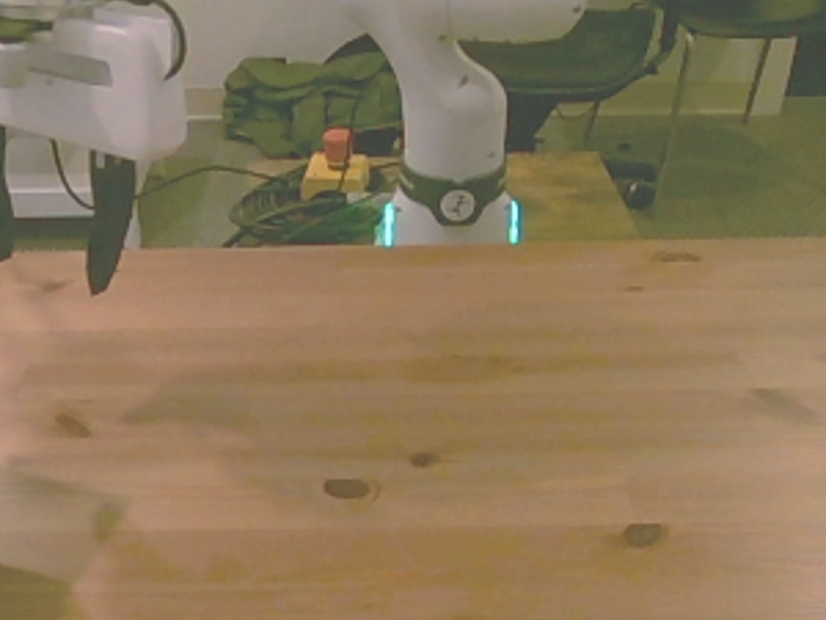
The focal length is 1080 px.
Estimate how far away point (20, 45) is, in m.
0.636
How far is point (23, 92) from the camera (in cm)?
64.3
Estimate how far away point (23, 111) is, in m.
0.648
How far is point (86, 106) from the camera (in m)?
0.620
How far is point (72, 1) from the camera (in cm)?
60.3
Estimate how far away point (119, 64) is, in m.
0.598
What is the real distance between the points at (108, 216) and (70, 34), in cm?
11.0
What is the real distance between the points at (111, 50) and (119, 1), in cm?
3.0
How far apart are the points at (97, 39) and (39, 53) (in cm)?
4.9
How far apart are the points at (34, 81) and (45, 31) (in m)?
0.033
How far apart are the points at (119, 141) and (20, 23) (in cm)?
8.7
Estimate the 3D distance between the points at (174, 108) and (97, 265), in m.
0.118
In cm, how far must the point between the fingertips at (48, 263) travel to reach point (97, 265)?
5.2
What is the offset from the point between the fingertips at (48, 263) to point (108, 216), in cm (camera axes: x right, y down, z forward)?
4.8, -2.6, -4.9
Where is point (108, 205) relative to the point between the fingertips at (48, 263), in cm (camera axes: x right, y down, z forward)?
4.9, -3.2, -5.4
